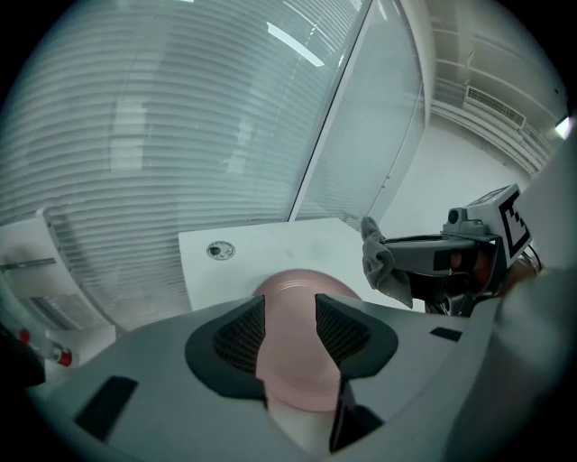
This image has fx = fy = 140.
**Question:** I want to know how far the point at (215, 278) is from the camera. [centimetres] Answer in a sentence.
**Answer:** The camera sees the point at (215, 278) at a depth of 23.3 cm.

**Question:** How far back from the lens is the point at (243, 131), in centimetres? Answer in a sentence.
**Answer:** The estimated depth of the point at (243, 131) from the camera is 27.8 cm.

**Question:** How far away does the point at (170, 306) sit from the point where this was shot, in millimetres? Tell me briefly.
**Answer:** The point at (170, 306) sits 418 mm from the camera.

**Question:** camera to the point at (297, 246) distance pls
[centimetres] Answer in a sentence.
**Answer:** From where the picture was taken, the point at (297, 246) is about 41.3 cm away.

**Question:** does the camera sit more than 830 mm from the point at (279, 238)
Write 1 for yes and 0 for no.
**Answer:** 0

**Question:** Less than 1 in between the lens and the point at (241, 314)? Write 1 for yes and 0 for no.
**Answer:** 0

